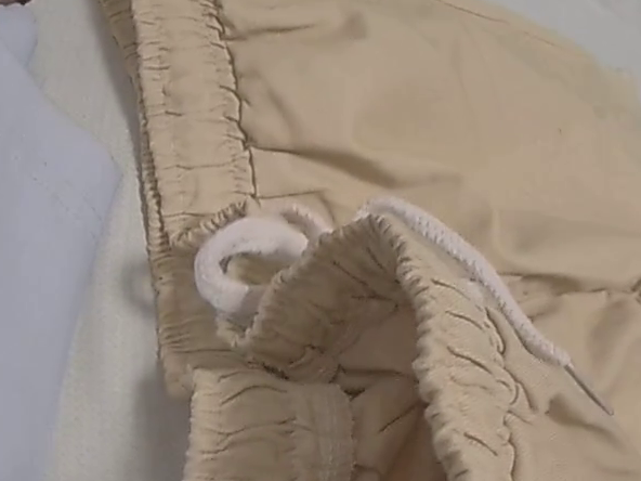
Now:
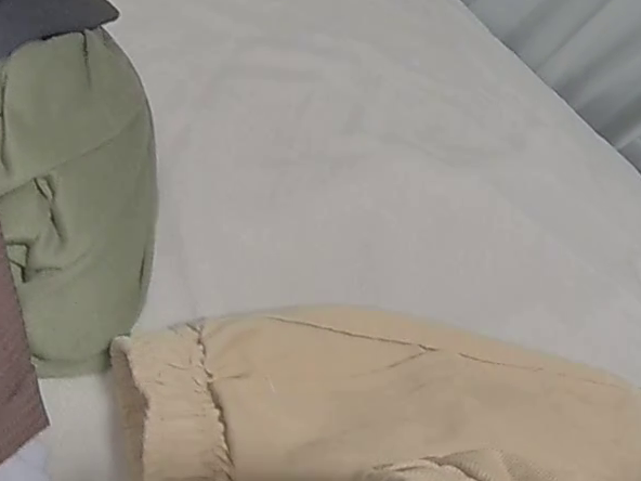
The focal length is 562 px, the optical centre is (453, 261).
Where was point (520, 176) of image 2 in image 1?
out of view
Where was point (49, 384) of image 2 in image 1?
out of view
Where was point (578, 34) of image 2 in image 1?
out of view
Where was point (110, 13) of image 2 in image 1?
out of view
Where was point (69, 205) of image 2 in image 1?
out of view
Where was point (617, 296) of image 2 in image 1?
out of view
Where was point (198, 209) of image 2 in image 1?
out of view
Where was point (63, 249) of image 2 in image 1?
out of view
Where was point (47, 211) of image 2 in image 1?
out of view
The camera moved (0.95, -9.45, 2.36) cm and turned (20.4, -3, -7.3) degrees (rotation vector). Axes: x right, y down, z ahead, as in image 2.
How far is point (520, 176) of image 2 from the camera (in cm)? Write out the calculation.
Match in image 1: out of view, so can't triangulate
Depth by eye ~ 63.4 cm
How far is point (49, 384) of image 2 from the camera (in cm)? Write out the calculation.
Match in image 1: out of view, so can't triangulate
Depth by eye ~ 16.4 cm
